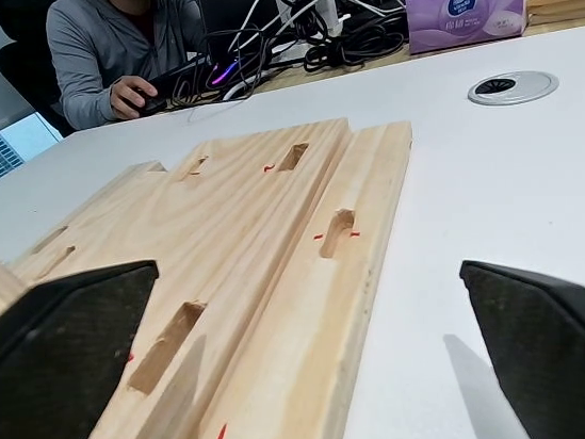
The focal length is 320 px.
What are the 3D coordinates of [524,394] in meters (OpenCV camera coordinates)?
(0.049, 0.037, 0.063)

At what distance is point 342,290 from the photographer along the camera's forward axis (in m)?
0.124

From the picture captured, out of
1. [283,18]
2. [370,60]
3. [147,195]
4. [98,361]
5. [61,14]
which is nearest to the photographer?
[98,361]

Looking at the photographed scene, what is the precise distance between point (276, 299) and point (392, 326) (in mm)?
48

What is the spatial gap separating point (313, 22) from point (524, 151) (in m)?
0.506

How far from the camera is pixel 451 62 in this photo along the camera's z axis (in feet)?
1.075

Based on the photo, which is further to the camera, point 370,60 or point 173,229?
point 370,60

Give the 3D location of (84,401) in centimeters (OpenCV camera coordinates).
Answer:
(-4.2, 3.6, 6.4)

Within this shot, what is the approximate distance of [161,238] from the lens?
193 millimetres

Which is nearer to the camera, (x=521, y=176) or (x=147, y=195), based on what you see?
(x=521, y=176)

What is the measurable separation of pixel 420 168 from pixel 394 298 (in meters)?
0.103

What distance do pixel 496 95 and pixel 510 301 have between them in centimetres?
23.0

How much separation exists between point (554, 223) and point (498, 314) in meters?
0.093

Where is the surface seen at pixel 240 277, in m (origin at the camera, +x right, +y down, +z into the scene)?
(-0.023, 0.026, 0.143)

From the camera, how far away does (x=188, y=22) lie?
100.4 cm

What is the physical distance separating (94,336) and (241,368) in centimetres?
5.4

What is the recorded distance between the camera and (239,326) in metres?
0.121

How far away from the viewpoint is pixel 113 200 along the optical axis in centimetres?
26.7

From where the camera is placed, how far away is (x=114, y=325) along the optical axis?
0.249ft

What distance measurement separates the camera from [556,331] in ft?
0.180

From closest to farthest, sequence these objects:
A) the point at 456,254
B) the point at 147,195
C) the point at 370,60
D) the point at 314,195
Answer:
the point at 456,254 → the point at 314,195 → the point at 147,195 → the point at 370,60

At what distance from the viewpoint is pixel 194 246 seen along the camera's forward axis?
0.571 feet

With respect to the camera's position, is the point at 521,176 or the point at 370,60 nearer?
the point at 521,176
